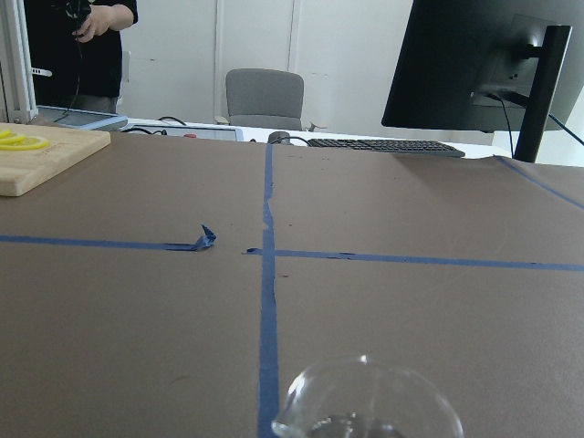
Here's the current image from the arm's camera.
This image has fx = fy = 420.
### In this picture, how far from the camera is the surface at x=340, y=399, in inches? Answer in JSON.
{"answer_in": 8.1}

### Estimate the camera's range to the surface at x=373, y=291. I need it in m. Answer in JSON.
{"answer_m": 0.304}

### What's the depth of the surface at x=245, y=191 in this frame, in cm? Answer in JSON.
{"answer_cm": 48.1}

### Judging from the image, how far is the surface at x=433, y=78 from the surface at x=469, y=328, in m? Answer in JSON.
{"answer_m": 0.599}

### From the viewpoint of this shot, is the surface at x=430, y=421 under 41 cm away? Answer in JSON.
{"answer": true}

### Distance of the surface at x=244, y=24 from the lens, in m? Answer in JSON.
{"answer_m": 2.367}

